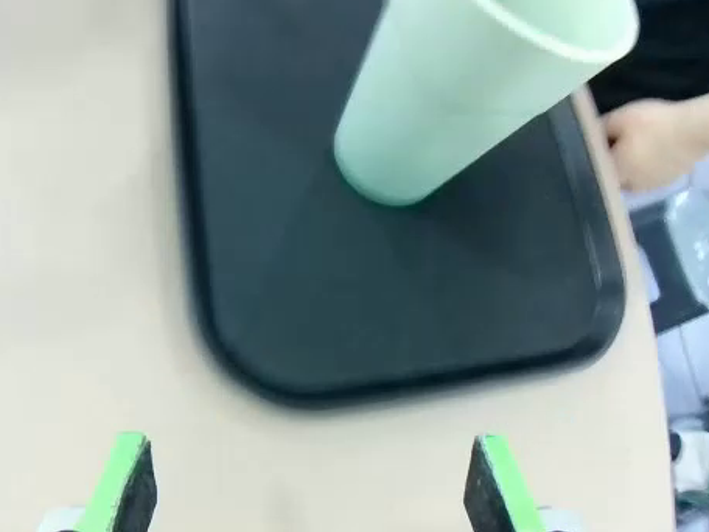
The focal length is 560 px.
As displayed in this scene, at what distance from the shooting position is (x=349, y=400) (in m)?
0.271

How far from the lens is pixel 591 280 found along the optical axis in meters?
0.346

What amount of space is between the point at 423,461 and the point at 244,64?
24.8 centimetres

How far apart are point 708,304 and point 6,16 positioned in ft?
4.057

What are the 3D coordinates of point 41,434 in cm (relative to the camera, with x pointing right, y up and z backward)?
(-15.2, -8.2, -23.6)

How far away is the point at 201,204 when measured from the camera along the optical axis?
0.283 metres

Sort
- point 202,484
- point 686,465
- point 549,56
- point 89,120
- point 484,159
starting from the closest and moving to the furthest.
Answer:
point 549,56 → point 202,484 → point 89,120 → point 484,159 → point 686,465

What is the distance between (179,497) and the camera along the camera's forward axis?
0.249 metres

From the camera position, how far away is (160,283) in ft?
0.896

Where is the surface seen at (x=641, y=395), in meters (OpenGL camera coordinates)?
(0.195, -0.085, -0.341)

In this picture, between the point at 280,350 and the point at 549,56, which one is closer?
the point at 549,56

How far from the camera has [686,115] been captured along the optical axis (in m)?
0.389

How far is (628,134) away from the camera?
1.383 ft

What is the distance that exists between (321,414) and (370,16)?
25.7 centimetres

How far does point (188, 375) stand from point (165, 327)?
2.7 cm

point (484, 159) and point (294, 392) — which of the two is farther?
point (484, 159)

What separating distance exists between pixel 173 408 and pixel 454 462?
152 millimetres

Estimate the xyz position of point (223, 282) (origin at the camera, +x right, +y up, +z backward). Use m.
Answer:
(-0.066, -0.008, -0.277)

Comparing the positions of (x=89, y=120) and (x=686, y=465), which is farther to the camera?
(x=686, y=465)

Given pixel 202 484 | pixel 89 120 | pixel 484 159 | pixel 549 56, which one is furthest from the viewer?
pixel 484 159

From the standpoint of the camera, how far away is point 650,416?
1.115 ft

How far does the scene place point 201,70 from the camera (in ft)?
1.006

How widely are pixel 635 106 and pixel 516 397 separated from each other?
27.6cm
